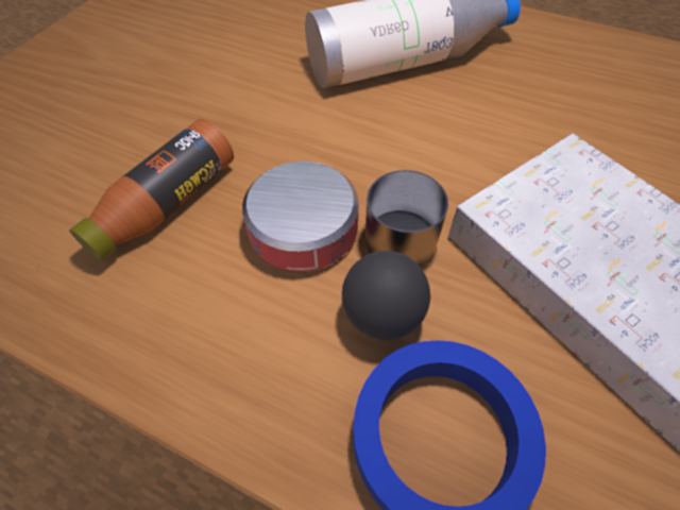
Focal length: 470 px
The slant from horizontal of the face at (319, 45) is 89°.
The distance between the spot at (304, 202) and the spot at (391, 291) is 10 centimetres.
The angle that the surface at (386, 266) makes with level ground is 10°.
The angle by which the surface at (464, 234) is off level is 90°.
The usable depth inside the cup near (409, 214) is 4 centimetres.
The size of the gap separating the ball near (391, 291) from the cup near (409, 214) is 1 centimetre.
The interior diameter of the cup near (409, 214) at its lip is 5 centimetres.
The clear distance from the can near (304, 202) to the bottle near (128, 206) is 4 centimetres.
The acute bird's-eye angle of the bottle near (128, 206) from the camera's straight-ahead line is 36°.
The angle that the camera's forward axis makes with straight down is 34°.
